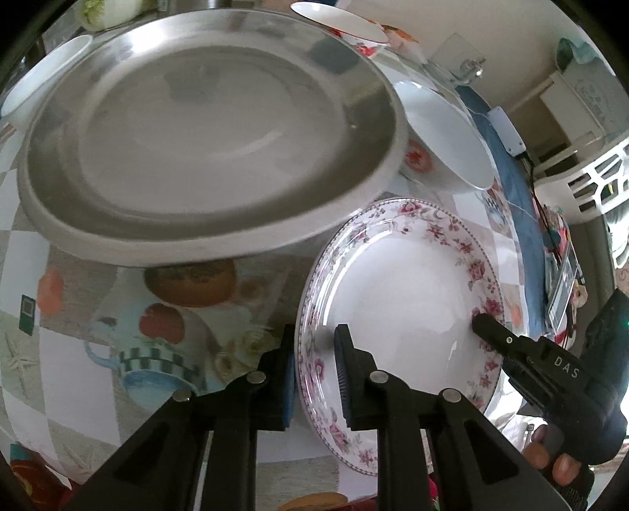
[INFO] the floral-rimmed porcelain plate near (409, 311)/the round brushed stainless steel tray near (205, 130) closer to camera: the round brushed stainless steel tray
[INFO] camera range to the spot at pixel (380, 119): 0.120 m
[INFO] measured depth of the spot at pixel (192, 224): 0.091 m
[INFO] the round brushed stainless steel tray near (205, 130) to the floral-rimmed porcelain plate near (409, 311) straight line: 0.168 m
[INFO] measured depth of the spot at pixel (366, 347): 0.134 m
